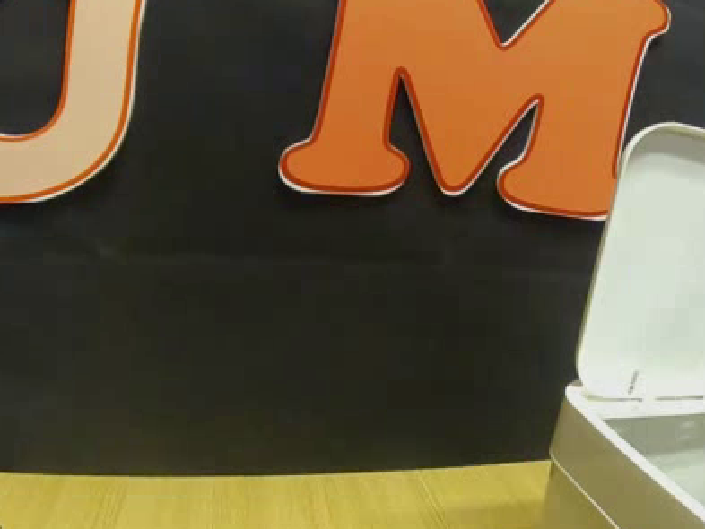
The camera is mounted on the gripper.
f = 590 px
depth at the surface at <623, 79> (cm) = 58
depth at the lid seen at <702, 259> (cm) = 35
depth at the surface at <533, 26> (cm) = 55
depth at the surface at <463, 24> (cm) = 54
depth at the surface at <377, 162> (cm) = 58
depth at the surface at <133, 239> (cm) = 55
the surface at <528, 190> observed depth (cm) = 62
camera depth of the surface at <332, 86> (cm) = 54
